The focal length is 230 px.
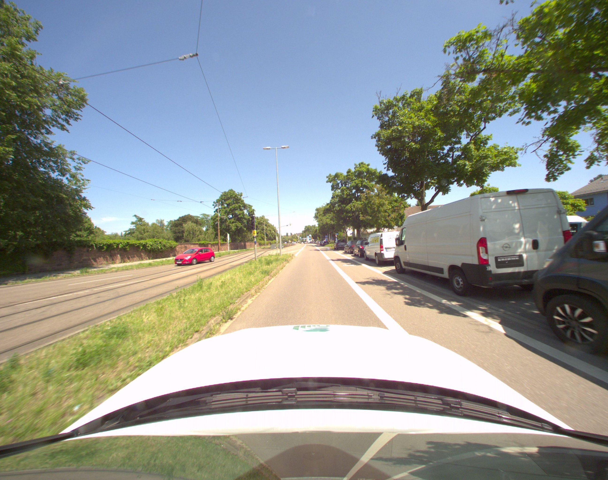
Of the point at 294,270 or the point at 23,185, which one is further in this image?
the point at 23,185

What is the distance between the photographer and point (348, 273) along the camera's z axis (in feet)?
33.7

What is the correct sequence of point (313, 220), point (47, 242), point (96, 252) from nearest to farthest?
point (47, 242) → point (96, 252) → point (313, 220)

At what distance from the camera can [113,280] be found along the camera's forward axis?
11.7 m

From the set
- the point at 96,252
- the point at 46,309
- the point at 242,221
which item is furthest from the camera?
the point at 242,221

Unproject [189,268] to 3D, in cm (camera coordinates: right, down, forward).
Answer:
(-891, 217, 1710)

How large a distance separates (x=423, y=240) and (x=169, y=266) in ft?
64.7

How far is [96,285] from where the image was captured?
10.6 metres

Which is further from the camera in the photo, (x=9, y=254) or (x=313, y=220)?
(x=313, y=220)

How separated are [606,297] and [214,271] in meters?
14.4

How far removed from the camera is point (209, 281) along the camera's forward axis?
815cm

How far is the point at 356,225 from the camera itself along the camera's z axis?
3251 centimetres

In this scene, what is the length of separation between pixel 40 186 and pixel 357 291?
23594 millimetres

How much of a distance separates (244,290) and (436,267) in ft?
18.7

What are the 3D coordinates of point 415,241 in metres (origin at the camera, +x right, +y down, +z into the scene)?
(3.83, 0.11, 8.11)

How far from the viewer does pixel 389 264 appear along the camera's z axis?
12694 mm

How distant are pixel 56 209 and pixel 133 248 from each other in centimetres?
1050

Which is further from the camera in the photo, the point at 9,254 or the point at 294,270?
the point at 9,254

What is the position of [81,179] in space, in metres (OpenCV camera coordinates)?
(-20.30, -5.20, 20.40)

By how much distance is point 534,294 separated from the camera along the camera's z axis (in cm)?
362

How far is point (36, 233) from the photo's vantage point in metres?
18.1

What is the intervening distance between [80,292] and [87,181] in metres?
17.8

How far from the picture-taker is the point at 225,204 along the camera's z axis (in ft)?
210
